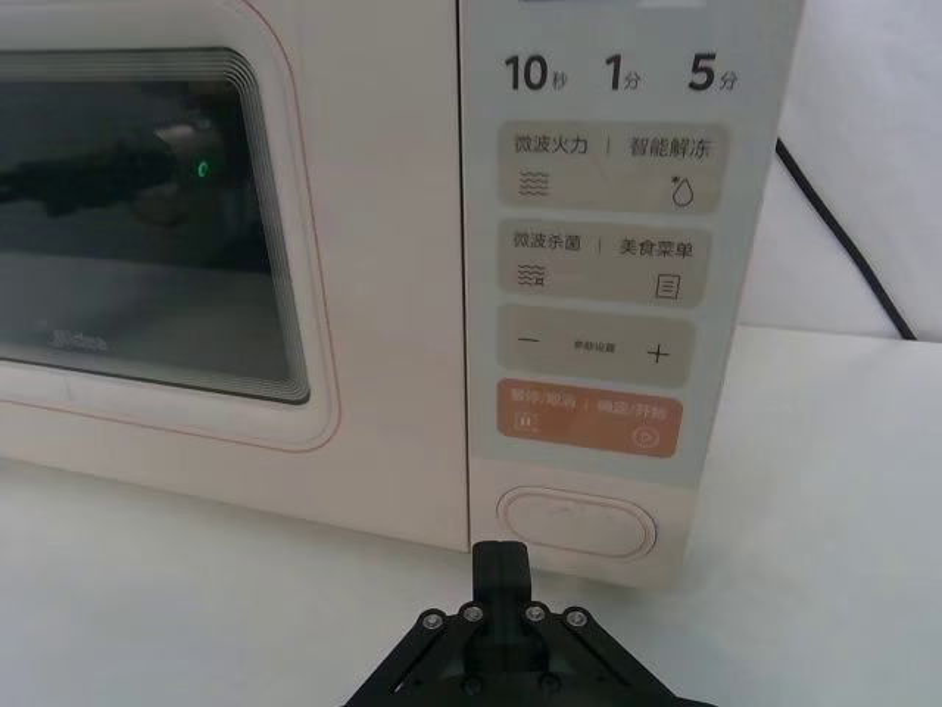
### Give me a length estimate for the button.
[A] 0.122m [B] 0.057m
B

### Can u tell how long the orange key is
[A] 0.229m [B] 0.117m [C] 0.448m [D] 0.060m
D

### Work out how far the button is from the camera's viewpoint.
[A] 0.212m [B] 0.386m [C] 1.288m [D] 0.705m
A

